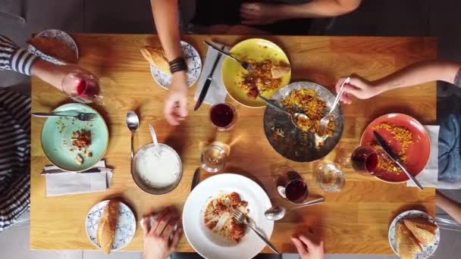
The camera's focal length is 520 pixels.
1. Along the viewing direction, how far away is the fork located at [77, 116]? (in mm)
1608 millimetres from the camera.
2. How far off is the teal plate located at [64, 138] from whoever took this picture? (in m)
Roughly 1.614 metres from the viewpoint.
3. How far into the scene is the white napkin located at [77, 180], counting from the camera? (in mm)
It's roughly 1619 millimetres from the lens.
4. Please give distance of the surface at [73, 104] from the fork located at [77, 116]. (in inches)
The distance is about 1.6 inches.
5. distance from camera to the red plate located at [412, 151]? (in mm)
About 1615 millimetres.
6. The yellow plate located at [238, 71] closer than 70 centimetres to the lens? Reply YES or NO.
NO
